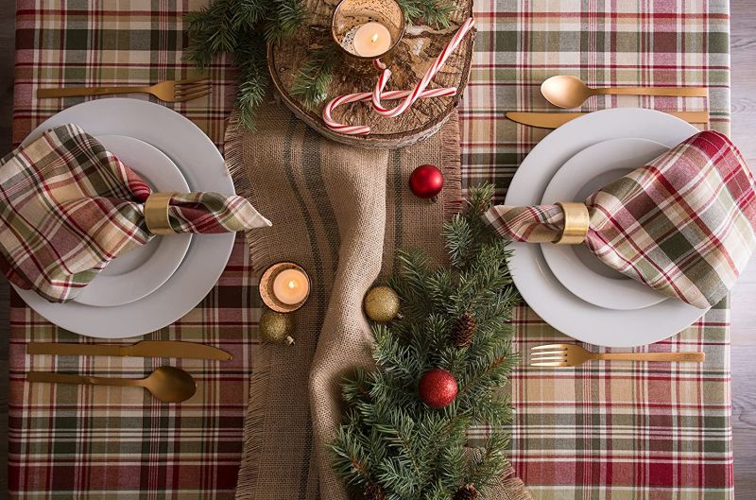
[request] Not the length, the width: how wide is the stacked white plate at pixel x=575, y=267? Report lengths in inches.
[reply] Something like 10.1 in.
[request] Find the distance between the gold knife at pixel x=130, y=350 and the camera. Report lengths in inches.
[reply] It's about 34.7 in away.
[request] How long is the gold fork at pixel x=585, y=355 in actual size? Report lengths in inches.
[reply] Around 7.9 in long.
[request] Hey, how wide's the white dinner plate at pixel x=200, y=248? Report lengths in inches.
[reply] My estimate is 10.2 in.
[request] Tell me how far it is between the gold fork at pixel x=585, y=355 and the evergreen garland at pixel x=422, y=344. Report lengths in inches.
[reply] Around 7.8 in.
